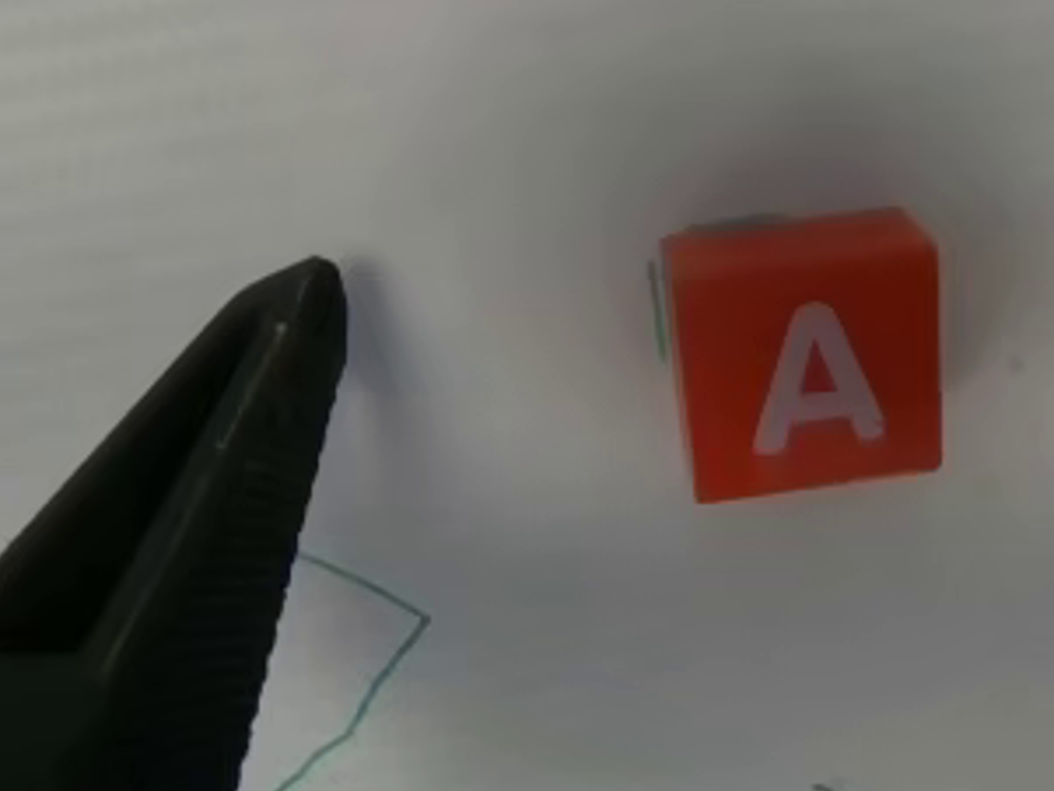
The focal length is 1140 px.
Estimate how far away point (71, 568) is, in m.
0.082
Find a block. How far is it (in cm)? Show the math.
Location: (796, 351)
Opposite edges: (677, 369), (937, 334)
Span in pixels = √((937 - 677)² + (369 - 334)²) = 262 px
True span ≈ 2.9 cm
Depth = focal length · true span / span in pixels = 1140 · 2.9 / 262 = 12.6 cm
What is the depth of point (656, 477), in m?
0.148
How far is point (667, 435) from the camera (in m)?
0.146
